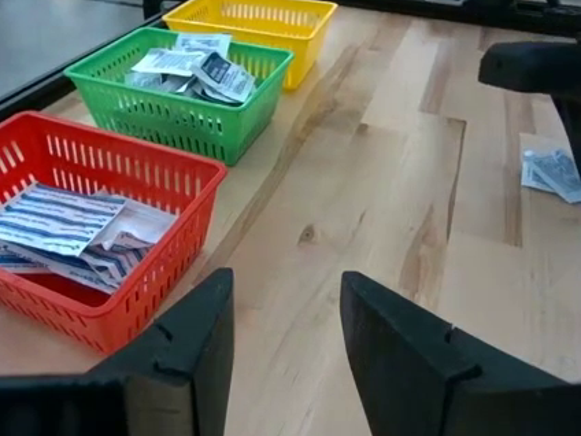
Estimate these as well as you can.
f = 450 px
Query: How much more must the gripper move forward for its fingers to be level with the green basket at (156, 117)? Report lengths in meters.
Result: ~0.235 meters
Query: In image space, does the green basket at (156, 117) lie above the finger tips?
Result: yep
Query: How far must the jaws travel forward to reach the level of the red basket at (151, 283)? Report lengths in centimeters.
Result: ~9.4 centimeters
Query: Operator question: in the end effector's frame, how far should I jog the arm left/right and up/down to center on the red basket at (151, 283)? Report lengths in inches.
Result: left 2.3 inches and down 2.0 inches
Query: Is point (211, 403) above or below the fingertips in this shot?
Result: below
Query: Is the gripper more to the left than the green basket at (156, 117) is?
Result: nope
